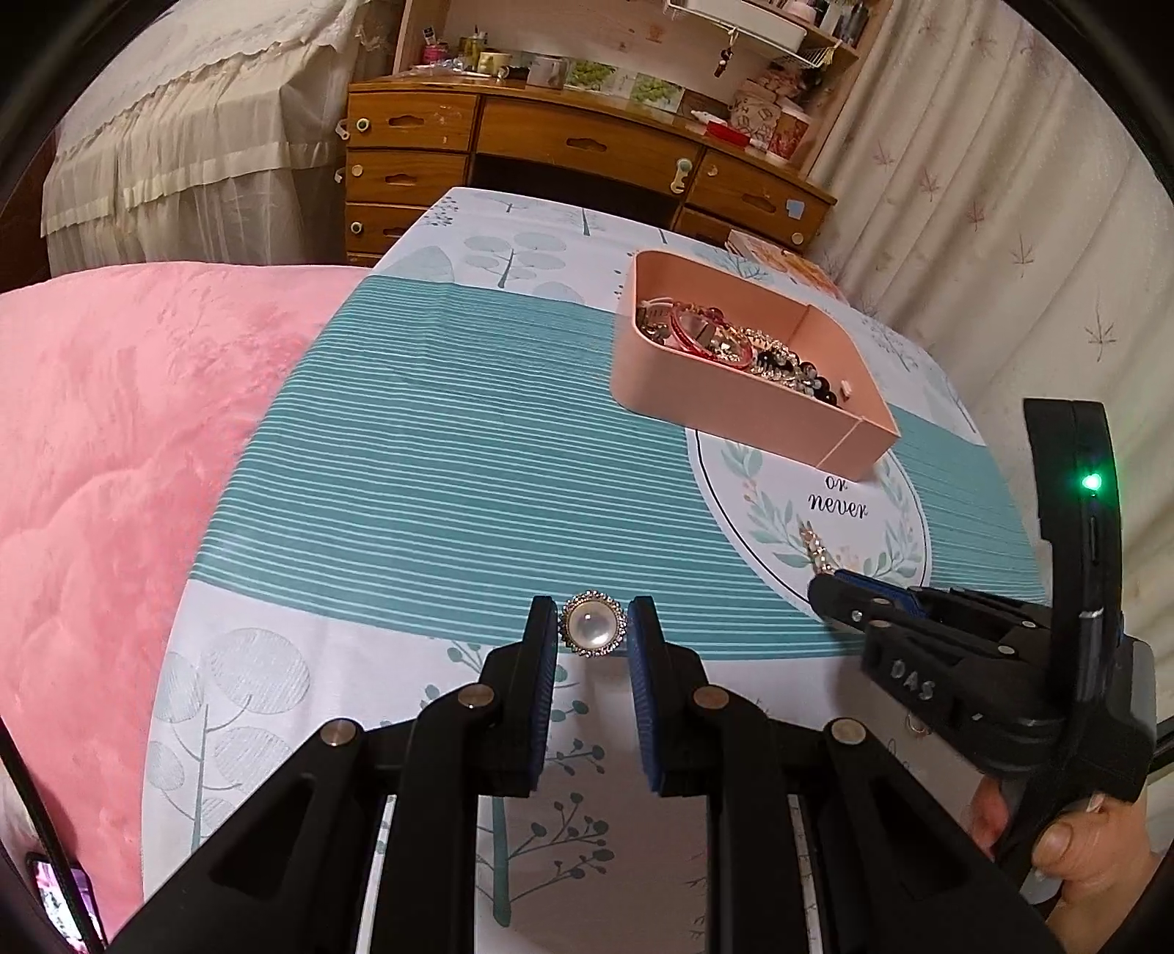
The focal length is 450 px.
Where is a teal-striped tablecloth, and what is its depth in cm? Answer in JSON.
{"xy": [456, 456], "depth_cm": 20.0}
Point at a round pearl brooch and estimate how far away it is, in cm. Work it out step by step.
Position in the image: (593, 630)
Edge pixels: (592, 590), (592, 657)
Size in pixels = 657 - 590 = 67 px
Physical size ≈ 2.0 cm
Distance = focal length * physical size / size in pixels = 450 * 2.0 / 67 = 13.4 cm
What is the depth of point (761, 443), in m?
0.250
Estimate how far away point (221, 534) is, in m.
0.147
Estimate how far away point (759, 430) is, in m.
0.242
